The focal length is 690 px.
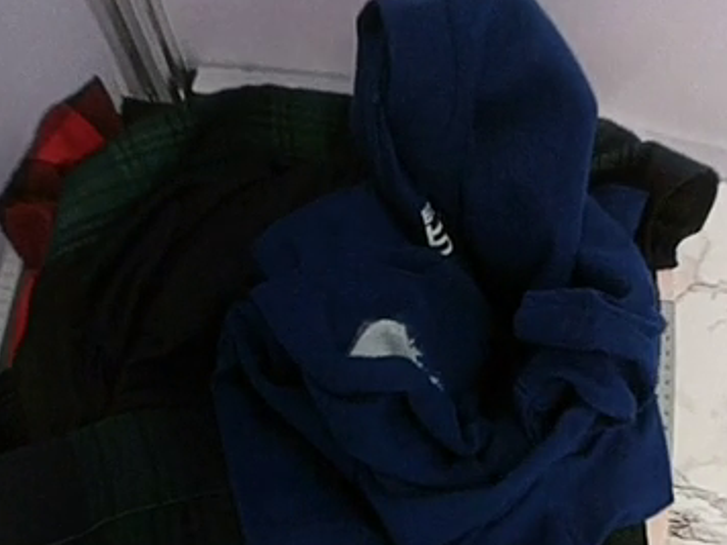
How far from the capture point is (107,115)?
0.309 metres

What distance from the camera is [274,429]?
235 mm

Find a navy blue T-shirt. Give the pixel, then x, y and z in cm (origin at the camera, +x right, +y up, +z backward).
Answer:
(454, 368), at (2.9, -3.0, -21.6)

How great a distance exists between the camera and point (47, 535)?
21.2cm

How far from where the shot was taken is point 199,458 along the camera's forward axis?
8.81 inches

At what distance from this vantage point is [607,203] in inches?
10.43

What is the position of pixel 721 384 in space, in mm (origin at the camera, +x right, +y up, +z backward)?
(199, -58, -343)

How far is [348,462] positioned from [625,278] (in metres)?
0.106

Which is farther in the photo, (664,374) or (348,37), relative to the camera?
(348,37)

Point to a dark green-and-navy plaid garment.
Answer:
(86, 531)

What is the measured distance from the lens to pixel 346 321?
20.7 cm

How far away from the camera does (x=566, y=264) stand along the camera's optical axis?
0.221 meters

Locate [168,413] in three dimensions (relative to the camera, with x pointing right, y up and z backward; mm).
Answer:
(-70, -49, -237)

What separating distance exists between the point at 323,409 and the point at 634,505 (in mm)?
123

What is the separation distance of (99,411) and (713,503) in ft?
0.996

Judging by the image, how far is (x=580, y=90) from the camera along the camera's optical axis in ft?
0.704

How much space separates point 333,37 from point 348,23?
1.7 cm

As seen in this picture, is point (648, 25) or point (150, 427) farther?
point (648, 25)

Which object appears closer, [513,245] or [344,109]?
[513,245]
